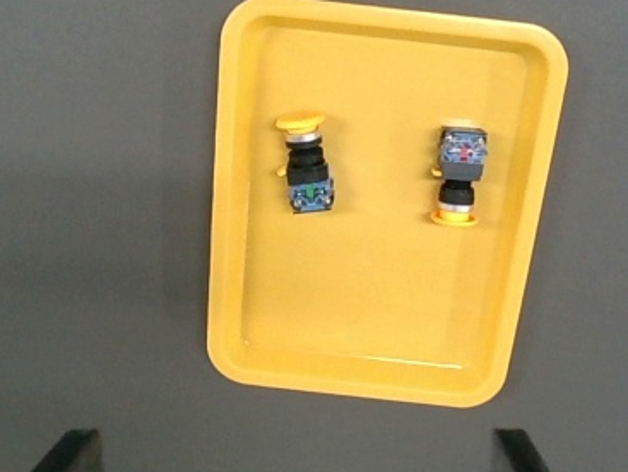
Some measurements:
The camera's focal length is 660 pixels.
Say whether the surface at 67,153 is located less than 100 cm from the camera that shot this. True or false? true
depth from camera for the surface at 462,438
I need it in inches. 25.0 in
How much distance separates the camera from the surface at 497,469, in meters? 0.143 m
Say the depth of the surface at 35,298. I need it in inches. 24.4 in
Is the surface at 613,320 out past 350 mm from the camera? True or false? true
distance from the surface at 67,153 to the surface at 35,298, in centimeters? 14.5 cm
